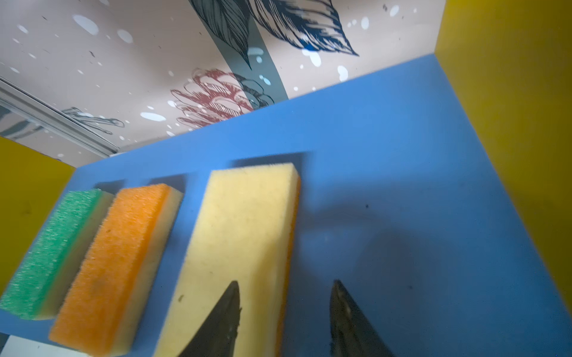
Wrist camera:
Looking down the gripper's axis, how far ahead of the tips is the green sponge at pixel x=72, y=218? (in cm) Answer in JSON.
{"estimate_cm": 11.4}

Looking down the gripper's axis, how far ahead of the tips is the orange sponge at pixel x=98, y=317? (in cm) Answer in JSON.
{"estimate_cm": 2.4}

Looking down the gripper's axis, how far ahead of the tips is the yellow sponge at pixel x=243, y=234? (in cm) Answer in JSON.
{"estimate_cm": 3.5}

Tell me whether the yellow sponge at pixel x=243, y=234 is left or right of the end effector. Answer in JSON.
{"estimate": "left"}

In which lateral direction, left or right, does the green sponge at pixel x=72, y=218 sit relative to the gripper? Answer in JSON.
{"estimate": "left"}

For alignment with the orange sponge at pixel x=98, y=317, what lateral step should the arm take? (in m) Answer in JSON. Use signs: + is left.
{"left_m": 0.131}

